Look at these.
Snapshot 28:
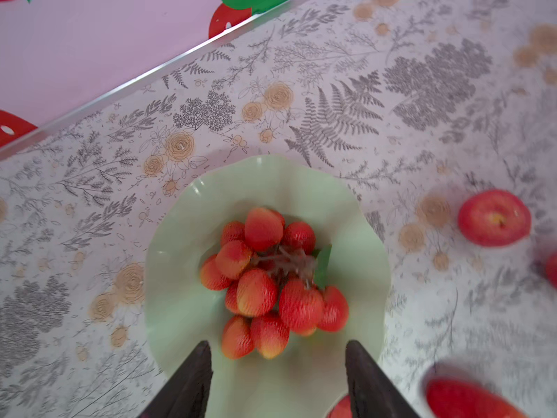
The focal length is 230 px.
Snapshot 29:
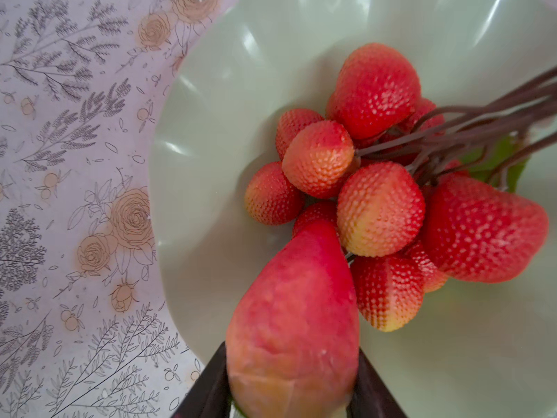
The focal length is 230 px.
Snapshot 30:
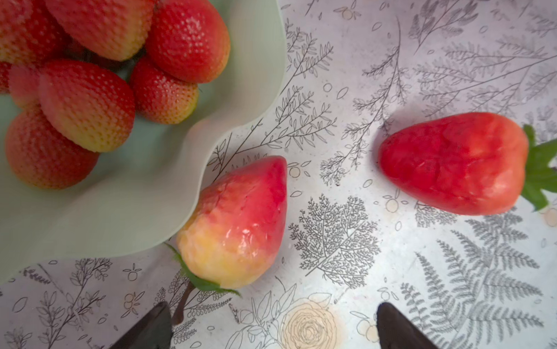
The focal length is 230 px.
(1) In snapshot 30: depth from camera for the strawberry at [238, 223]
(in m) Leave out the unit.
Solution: 0.101
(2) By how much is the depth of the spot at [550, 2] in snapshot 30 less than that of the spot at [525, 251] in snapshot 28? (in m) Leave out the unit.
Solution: 0.065
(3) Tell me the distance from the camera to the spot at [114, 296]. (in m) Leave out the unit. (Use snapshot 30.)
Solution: 0.147
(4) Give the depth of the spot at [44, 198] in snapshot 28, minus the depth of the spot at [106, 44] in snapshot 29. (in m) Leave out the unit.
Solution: 0.111
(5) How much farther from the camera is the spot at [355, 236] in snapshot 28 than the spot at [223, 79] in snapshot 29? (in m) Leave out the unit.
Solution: 0.089
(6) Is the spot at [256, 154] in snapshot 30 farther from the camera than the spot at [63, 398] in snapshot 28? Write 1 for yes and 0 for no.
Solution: 0
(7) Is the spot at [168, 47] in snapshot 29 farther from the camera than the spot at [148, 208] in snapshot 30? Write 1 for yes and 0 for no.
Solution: 1
